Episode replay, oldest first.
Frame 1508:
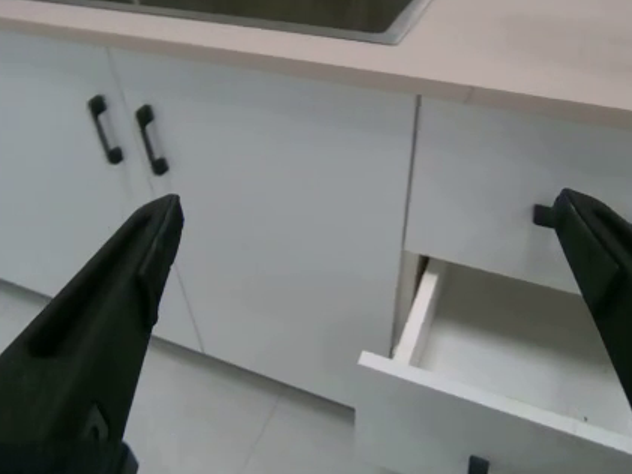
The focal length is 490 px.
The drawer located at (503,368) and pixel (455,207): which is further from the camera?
the drawer located at (503,368)
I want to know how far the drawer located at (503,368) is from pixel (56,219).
29.8 inches
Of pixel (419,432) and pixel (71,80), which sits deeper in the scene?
pixel (71,80)
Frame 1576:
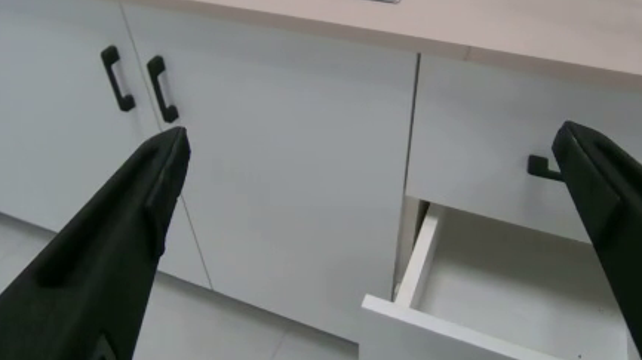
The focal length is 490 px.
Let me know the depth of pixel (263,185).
27.7 inches
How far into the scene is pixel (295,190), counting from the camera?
26.8 inches
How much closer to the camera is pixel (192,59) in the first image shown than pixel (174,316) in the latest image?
20.3 inches
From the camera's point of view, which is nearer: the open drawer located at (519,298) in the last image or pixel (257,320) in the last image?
the open drawer located at (519,298) in the last image
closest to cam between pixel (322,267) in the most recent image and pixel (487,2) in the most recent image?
pixel (487,2) in the most recent image
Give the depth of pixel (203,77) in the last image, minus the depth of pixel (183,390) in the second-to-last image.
-15.1 inches
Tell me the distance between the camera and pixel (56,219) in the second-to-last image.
33.7 inches
